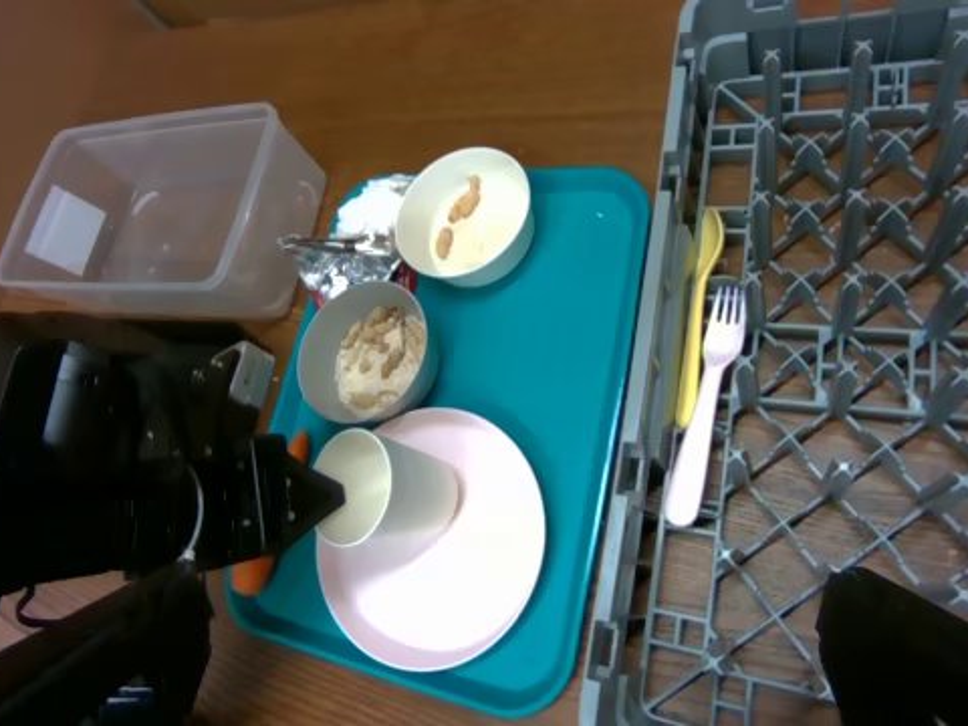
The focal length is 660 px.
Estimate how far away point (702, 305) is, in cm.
44.2
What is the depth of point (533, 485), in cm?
46.0
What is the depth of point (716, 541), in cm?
40.6
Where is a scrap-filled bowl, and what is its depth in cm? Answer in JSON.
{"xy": [466, 224], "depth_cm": 56.7}
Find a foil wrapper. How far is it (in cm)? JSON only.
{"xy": [331, 271], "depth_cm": 57.2}
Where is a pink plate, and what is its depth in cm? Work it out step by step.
Pixel: (426, 612)
Edges: (377, 657), (497, 429)
Size in pixels = sqrt((497 - 377)^2 + (657 - 429)^2) = 258 px
True size ≈ 18.3 cm
Distance from the camera = focal length * true size / size in pixels = 660 * 18.3 / 258 = 46.8 cm
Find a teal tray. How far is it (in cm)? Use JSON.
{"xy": [533, 331], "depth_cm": 51.9}
